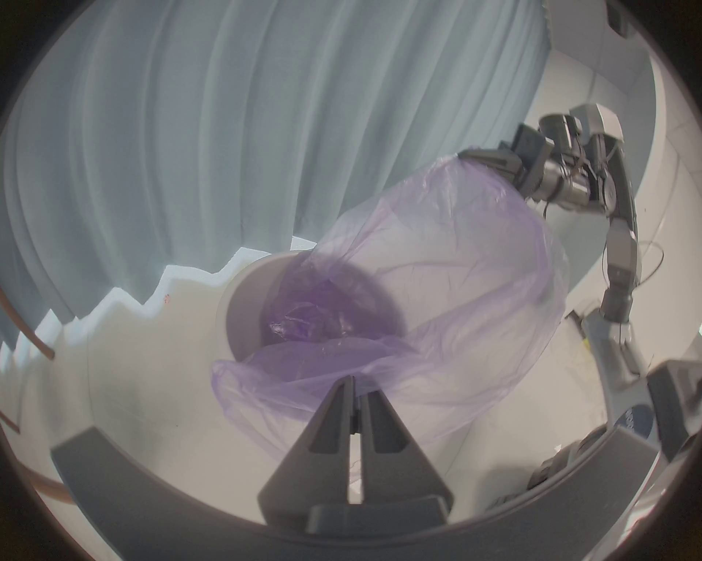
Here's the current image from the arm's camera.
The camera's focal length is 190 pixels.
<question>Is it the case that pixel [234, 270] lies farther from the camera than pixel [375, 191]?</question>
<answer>no</answer>
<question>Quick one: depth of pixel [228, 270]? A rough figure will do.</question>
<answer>around 495 mm</answer>
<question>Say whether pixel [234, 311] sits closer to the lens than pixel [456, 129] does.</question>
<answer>yes</answer>
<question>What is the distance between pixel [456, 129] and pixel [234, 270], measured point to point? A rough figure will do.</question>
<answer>around 1163 mm</answer>
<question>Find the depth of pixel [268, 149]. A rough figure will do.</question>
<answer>around 364 mm</answer>
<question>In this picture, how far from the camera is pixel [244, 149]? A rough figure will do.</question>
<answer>around 360 mm</answer>
